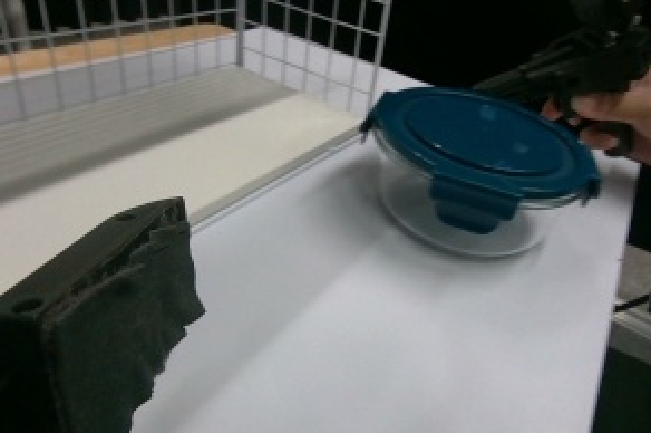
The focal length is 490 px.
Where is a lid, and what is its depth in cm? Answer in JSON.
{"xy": [502, 159], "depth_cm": 29.0}
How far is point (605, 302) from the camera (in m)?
0.30
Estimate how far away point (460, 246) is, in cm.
31.6
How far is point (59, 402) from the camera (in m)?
0.06
